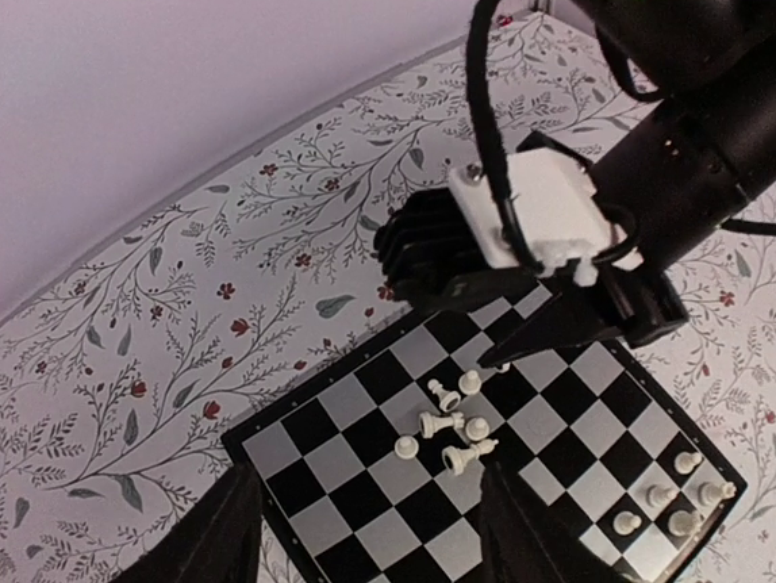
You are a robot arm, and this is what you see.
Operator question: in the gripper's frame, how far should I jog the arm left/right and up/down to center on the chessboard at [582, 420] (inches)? right by 6 inches and down by 5 inches
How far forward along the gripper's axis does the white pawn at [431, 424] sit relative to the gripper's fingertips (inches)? 6 inches
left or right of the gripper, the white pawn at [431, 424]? right
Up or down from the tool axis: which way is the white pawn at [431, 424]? down
